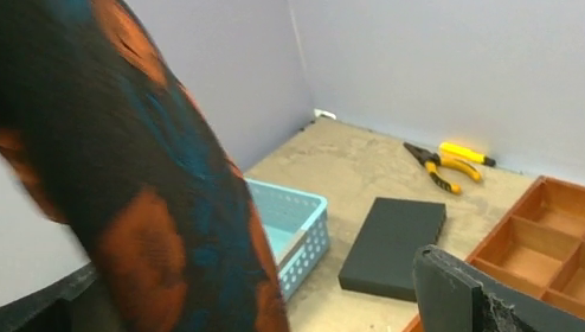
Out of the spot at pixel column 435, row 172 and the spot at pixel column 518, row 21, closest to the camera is the spot at pixel column 518, row 21.
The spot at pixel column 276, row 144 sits 40 inches from the camera.
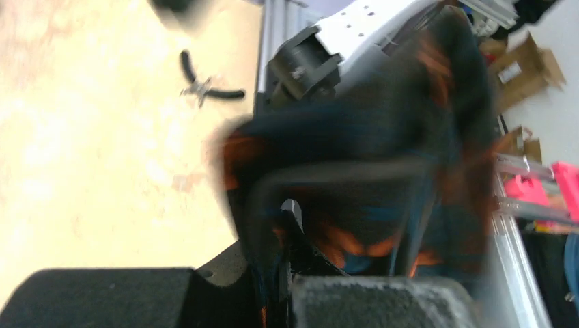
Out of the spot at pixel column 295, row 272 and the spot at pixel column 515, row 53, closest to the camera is the spot at pixel column 295, row 272.
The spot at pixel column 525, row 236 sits 31 inches from the camera.
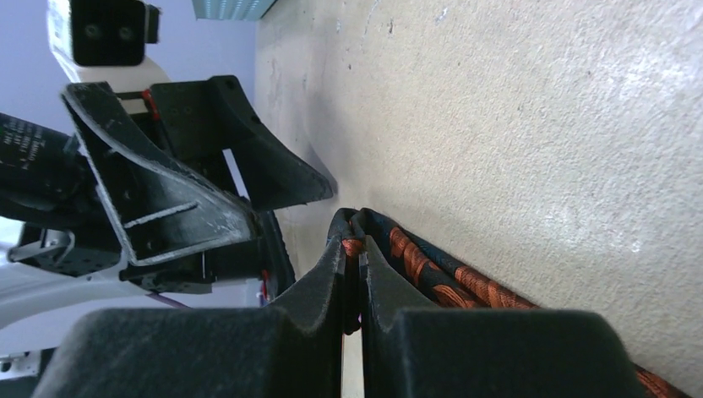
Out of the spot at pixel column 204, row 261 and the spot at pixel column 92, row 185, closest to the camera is the spot at pixel column 92, row 185.
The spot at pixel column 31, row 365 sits 38 inches from the camera.
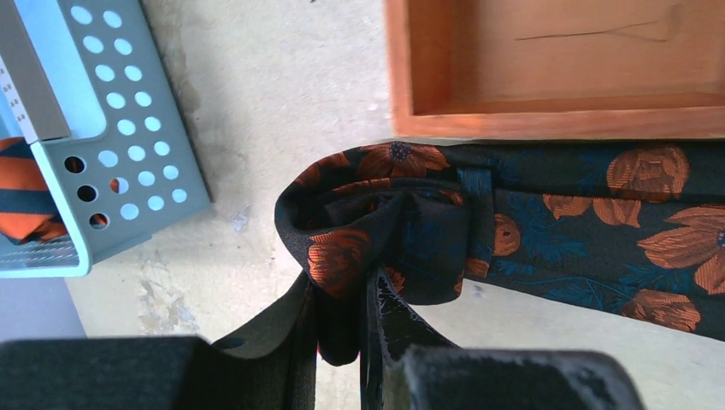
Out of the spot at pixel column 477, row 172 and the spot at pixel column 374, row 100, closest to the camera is the spot at pixel column 477, row 172.
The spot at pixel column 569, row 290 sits 6 inches from the camera.
